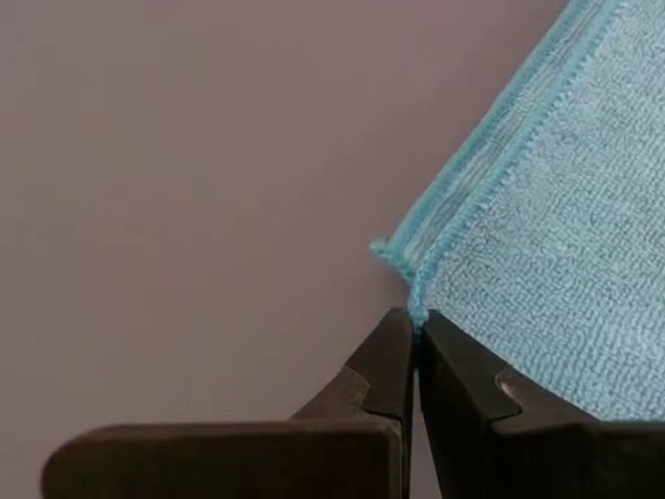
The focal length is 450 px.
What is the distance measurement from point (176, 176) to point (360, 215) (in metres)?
0.066

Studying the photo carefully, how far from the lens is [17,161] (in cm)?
16.8

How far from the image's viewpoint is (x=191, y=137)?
16.4 cm

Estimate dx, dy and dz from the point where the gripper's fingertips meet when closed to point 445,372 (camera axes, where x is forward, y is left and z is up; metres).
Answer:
(-0.034, 0.001, -0.001)

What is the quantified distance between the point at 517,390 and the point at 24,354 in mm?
154

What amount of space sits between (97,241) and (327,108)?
0.299 feet

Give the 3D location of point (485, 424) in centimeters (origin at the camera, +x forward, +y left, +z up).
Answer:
(5.6, -2.0, -2.3)

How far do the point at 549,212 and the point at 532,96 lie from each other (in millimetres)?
42

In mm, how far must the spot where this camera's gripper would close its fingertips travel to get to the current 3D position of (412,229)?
45

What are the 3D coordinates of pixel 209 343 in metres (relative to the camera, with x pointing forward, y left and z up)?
(0.147, 0.039, -0.030)

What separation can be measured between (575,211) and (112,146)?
0.529ft

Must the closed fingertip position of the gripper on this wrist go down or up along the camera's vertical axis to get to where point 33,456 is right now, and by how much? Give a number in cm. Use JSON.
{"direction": "down", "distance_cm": 4.3}

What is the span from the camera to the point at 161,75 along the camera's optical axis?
17.0 centimetres

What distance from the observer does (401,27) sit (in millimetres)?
167

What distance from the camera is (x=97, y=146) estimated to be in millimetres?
166

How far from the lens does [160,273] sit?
0.504 ft

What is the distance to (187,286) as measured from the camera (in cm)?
15.2

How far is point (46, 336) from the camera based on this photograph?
15.3cm

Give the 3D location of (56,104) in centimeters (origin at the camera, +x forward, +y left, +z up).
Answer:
(17.1, 10.0, 5.2)

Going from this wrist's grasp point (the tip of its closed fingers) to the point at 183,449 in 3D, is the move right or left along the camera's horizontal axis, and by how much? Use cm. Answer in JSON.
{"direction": "left", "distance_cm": 3.2}

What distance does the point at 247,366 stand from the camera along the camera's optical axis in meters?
0.144

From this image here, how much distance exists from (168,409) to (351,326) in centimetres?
6.2
